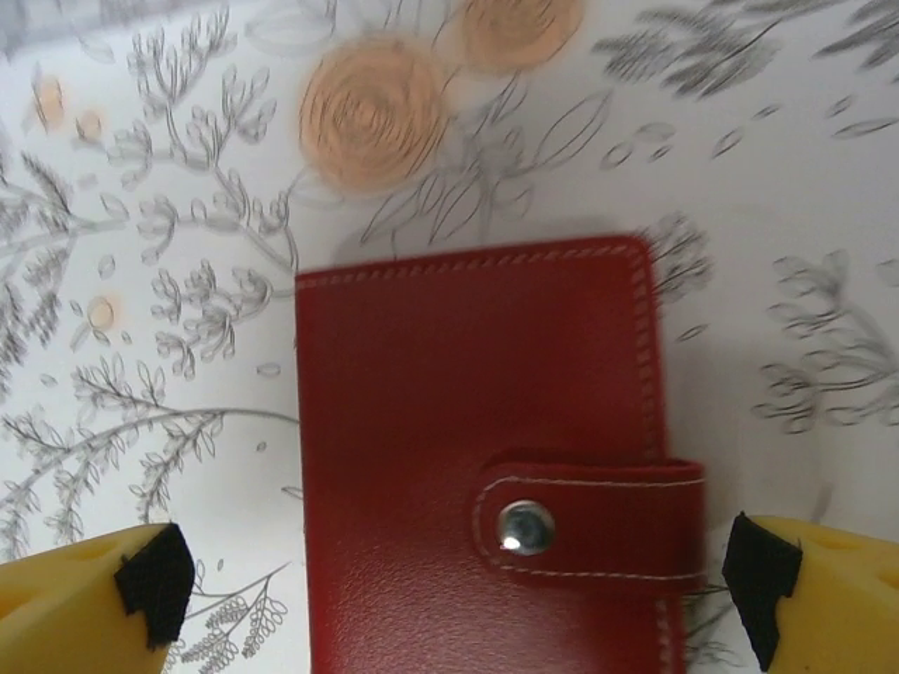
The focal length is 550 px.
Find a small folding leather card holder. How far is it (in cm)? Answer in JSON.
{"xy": [478, 465], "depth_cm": 10.8}
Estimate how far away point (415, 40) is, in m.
0.129
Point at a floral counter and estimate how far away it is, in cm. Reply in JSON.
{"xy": [815, 184], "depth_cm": 10.5}
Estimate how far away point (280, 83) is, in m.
0.140
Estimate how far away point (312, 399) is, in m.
0.118
